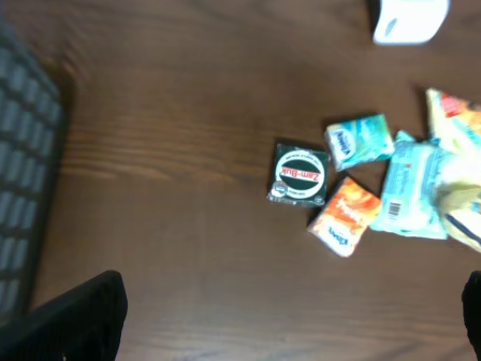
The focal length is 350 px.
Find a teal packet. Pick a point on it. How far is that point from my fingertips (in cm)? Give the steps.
Where the fingertips would meet: pixel (287, 291), depth ~ 9.5 cm
Teal packet: pixel (359, 139), depth ~ 40.5 cm
Forward = object depth - fingertip depth = 40.5 - 9.5 = 31.0 cm
Right of the fingertips ~ 8.0 cm
Down from the fingertips ~ -6.7 cm
Total distance = sqrt(forward**2 + right**2 + down**2) = sqrt(31.0**2 + 8.0**2 + (-6.7)**2) = 32.7 cm
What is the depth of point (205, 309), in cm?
37.0
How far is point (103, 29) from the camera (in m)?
0.44
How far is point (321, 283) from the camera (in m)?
0.39
